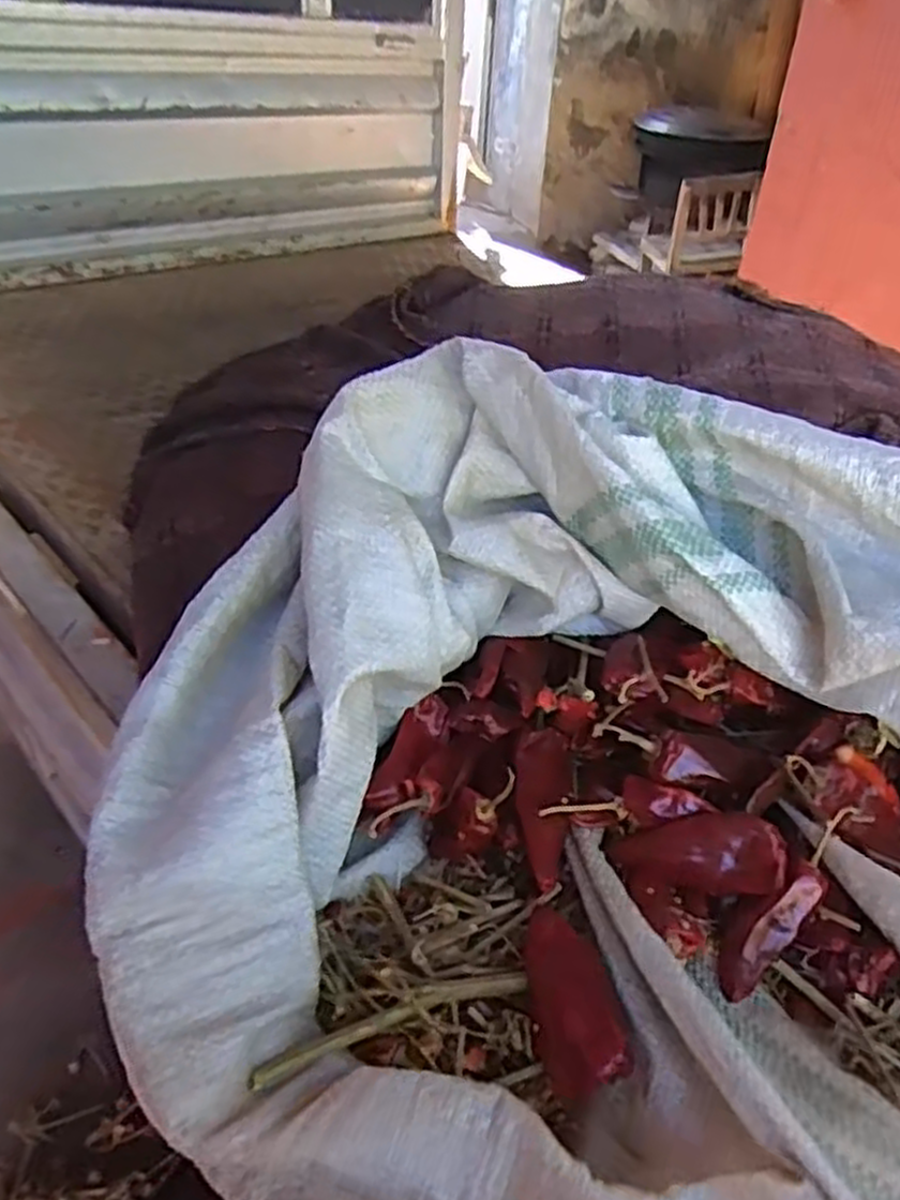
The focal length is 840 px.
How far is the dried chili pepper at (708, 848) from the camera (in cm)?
42.5
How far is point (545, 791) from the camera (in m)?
0.426
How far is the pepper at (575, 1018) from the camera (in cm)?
35.3
